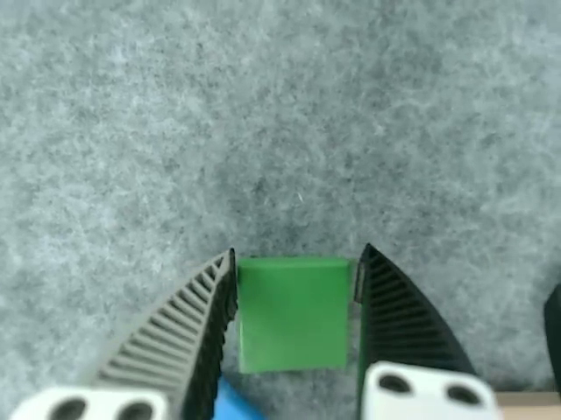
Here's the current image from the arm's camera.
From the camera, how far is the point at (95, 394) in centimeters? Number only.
7
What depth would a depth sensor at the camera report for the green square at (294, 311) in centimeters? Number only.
13
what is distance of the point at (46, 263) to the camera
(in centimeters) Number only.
13
